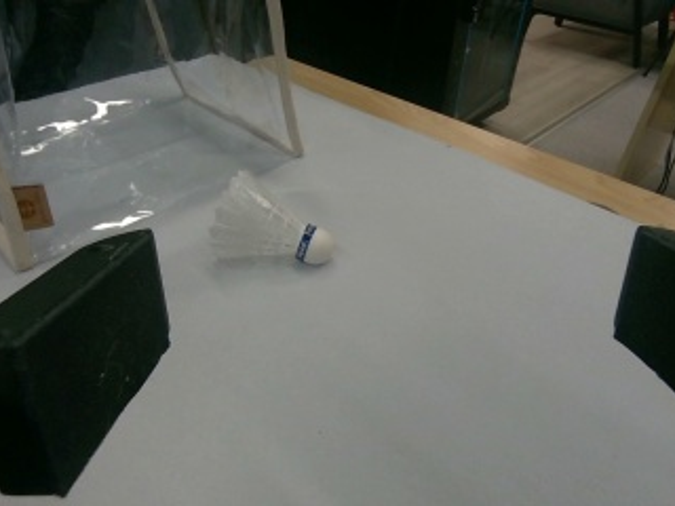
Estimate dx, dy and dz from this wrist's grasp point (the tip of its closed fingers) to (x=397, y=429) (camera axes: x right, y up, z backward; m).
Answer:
(0.017, -0.084, -0.121)

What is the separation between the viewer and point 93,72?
0.51 m

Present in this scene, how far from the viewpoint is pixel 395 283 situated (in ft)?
1.03

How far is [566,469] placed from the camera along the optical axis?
21.6cm

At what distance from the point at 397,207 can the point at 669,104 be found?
4.226ft

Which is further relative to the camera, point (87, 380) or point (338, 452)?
point (338, 452)

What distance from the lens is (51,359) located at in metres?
0.06

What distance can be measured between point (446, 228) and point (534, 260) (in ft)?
0.23

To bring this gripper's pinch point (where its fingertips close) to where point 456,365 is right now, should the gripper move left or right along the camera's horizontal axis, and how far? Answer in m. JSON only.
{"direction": "right", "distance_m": 0.055}

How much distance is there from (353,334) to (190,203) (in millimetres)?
190

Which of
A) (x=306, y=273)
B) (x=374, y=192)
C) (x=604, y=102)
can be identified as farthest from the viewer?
(x=604, y=102)

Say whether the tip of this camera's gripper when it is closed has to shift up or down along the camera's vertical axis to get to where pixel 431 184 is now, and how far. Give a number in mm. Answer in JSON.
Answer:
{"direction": "up", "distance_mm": 68}

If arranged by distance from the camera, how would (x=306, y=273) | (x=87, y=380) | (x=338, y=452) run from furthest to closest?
(x=306, y=273), (x=338, y=452), (x=87, y=380)

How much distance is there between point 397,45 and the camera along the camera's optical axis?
149.4cm

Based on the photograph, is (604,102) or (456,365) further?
(604,102)

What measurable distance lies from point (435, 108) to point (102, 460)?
5.552 feet

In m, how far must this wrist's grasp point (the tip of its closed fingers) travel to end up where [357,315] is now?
0.18

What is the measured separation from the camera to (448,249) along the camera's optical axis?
0.34 m

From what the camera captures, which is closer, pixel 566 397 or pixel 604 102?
pixel 566 397

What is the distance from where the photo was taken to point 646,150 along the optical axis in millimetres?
1444

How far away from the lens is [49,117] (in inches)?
20.02

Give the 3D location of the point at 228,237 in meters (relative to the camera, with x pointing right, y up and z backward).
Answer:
(-0.076, 0.011, -0.328)

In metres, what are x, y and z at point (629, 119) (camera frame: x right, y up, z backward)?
(1.453, 0.667, -2.201)

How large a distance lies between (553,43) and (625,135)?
4.750 ft

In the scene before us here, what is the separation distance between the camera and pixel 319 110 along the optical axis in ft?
1.73

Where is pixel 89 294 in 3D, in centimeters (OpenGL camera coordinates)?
(-3.6, -0.6, -6.7)

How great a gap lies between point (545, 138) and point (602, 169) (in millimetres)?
319
